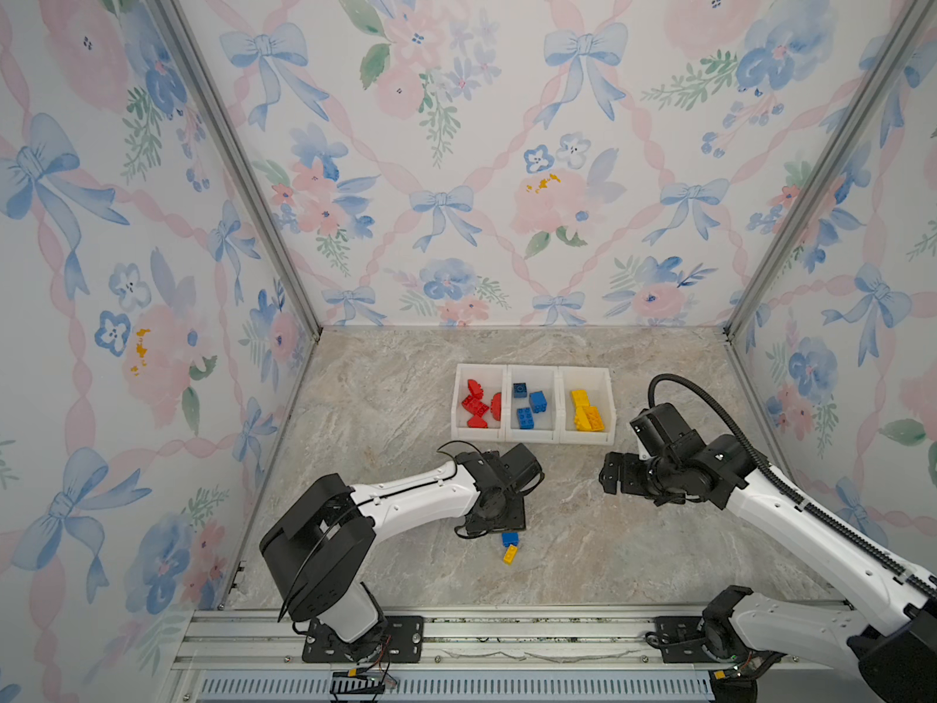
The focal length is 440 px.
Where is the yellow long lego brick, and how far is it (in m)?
(582, 425), 1.004 m
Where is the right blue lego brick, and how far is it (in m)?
(538, 399), 1.052 m
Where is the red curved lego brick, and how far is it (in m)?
(476, 393), 1.069 m
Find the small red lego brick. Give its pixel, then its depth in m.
(478, 422), 1.032 m
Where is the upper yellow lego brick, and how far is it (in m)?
(581, 399), 1.060 m
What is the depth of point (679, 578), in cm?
82.5
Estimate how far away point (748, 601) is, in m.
0.647
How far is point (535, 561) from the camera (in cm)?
84.4
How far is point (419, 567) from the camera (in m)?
0.834
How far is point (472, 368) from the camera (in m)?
1.047
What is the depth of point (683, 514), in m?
0.904
